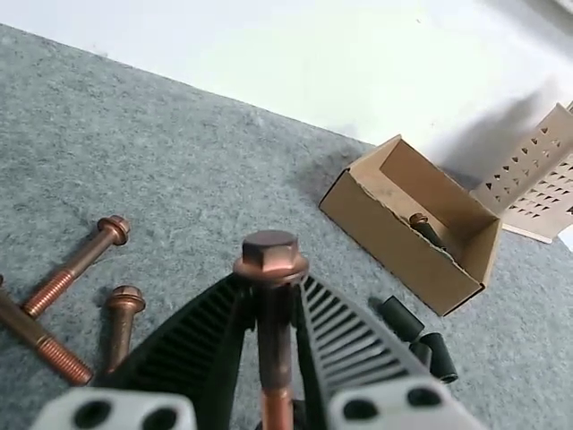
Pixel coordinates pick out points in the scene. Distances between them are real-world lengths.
point-to-point distance the spot at x=83, y=382–the spot at x=476, y=227 - 0.419 m
distance from camera to the spot at x=83, y=382 - 0.191 m
distance between the spot at x=454, y=337 and the spot at x=335, y=235 - 0.133 m
the spot at x=476, y=227 z-depth - 0.463 m
